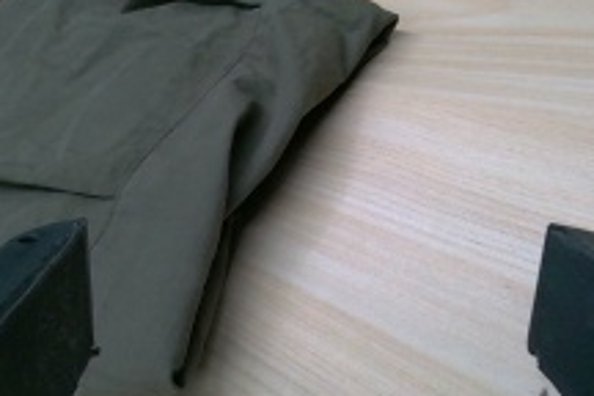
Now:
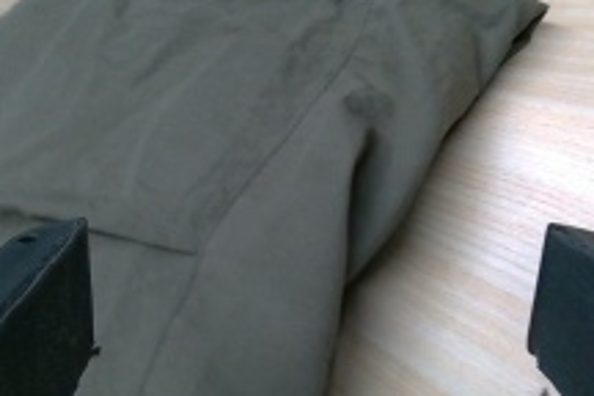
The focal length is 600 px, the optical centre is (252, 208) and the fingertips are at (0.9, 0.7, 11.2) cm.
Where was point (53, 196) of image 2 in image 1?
out of view
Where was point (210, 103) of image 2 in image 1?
[130, 89]
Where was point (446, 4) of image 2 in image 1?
[318, 12]
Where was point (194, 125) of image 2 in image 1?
[117, 106]
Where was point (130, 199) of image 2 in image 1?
[62, 162]
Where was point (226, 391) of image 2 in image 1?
[133, 293]
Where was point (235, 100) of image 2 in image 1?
[150, 86]
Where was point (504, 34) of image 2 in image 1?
[363, 35]
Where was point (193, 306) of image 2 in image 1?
[109, 236]
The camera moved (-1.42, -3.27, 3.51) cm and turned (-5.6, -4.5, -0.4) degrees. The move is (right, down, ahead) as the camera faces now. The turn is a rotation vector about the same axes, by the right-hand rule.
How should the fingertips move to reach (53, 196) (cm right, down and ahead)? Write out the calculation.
In image 1: out of view, so can't triangulate
Depth by eye ≈ 18.2 cm
Right of the camera = (x - centre x) * depth / focal length = (53 - 252) * 18.2 / 600 = -6.0 cm
Down from the camera = (y - centre y) * depth / focal length = (196 - 208) * 18.2 / 600 = -0.4 cm
Offset = (right, down, depth) - fingertips = (-6.0, -0.4, 18.2) - (0.9, 0.7, 11.2) = (-6.9, -1.1, 7.0) cm
Between the fingers? no
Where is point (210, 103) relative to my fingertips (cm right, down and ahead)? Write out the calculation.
In image 1: (130, 89)
Lens distortion: small
Corrected for the turn = (130, 89) rotated by (5.6, 4.5, 0.4) degrees = (177, 28)
Parallax in y = 28 - 103 = -75 px
Pixels from centre = 28 - 208 = -180 px
Depth = (focal length * move down - pixels from centre * move ahead) / parallax = (600 * (-3.27) - (-180) * 3.51) / (-75) = (-1962 - (-631.8)) / (-75) = -1330.2 / (-75) = 17.7 cm
Right of the camera = (x - centre x) * depth / focal length = (210 - 252) * 17.7 / 600 = -1.2 cm
Down from the camera = (y - centre y) * depth / focal length = (103 - 208) * 17.7 / 600 = -3.1 cm
Offset = (right, down, depth) - fingertips = (-1.2, -3.1, 17.7) - (0.9, 0.7, 11.2) = (-2.1, -3.8, 6.5) cm
Between the fingers? no
